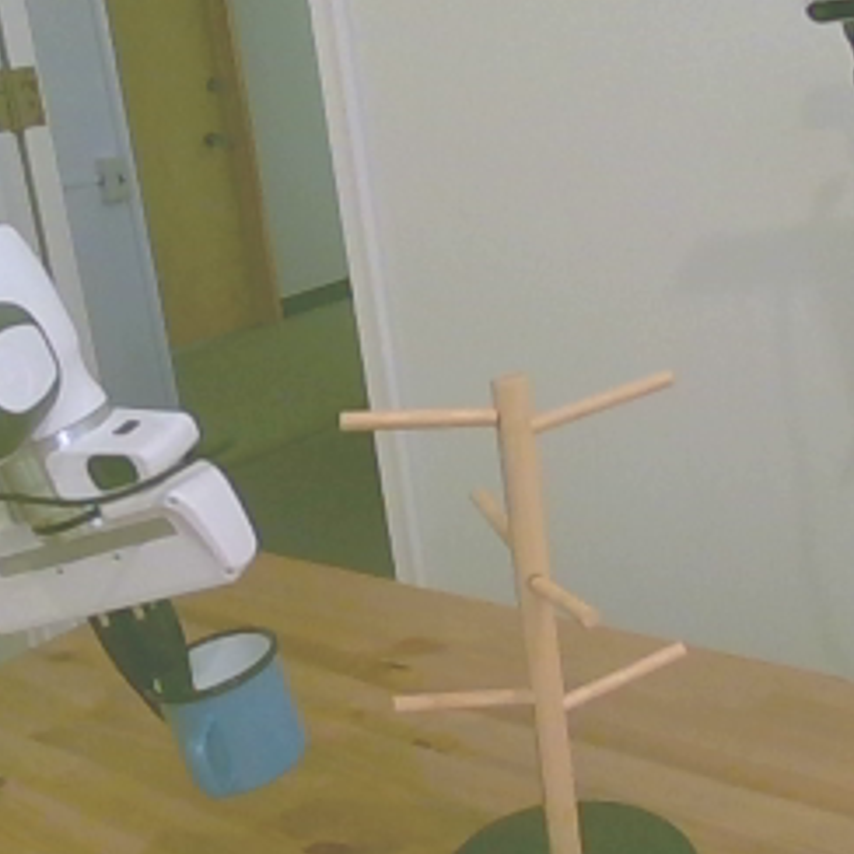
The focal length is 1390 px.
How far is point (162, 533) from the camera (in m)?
0.843
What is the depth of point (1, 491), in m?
0.836
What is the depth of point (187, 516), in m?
0.828
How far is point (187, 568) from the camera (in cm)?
84.7
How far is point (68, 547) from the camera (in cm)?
87.0
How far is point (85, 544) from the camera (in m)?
0.866
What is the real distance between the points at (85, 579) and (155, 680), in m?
0.084
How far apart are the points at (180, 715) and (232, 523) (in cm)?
14.9
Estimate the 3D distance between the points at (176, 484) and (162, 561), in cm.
5.9
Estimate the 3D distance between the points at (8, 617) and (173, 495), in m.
0.169
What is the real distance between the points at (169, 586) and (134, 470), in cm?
8.6
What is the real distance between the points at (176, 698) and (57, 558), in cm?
11.9
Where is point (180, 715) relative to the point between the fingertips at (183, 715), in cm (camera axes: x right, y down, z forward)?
0.0, -0.3, -1.4
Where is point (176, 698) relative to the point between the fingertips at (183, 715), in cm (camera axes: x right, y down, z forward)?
-0.1, -1.6, -1.9
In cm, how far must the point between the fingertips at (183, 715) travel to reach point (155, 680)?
3.4
